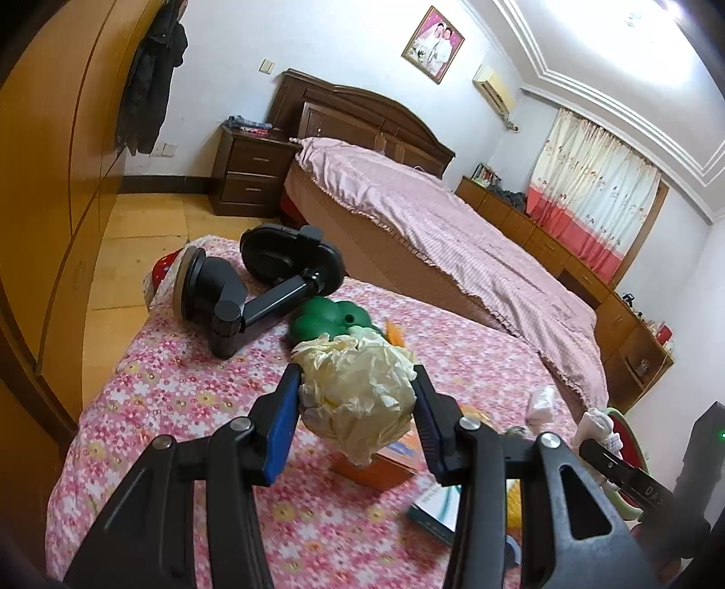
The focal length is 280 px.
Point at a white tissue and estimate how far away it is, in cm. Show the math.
Pixel: (356, 389)
Edges: (300, 405), (412, 388)
Size in the image = sqrt((412 - 300)**2 + (405 - 388)**2) = 113 px
Real size ~ 4.3 cm
Depth = focal length * real size / size in the image = 280 * 4.3 / 113 = 10.7 cm
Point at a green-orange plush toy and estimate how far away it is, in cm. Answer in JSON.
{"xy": [321, 316], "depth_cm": 25.0}
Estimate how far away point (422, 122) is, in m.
2.18
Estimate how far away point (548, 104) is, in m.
2.38
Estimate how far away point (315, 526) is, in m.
0.12
